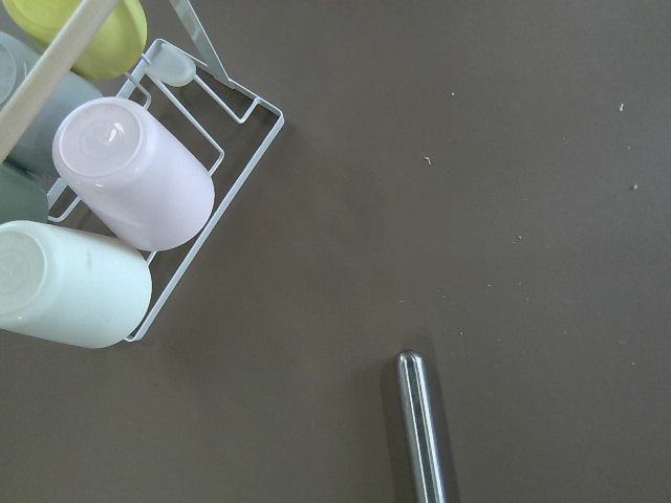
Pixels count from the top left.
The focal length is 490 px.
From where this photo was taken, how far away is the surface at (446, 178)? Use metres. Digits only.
0.419

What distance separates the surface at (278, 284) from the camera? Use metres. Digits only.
0.411

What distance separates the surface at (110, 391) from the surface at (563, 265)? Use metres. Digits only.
0.392

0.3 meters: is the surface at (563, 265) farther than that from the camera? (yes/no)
Yes.

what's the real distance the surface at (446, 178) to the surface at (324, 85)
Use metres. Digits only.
0.134

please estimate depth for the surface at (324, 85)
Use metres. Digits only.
0.429

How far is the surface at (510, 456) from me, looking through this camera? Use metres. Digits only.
0.394

